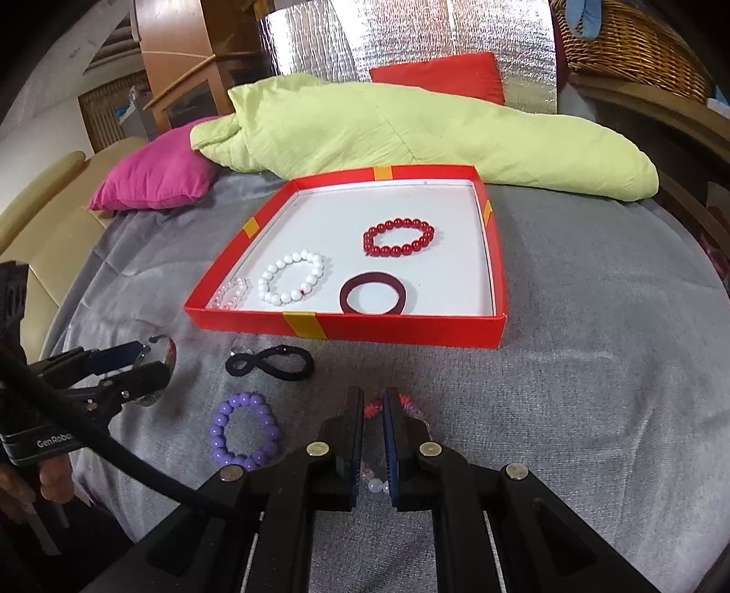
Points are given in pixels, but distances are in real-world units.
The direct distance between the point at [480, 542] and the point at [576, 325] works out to 18.5 cm.
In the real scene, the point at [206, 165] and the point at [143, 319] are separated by 39.9 cm, point to point.
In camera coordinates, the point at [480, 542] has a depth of 4.3 cm.
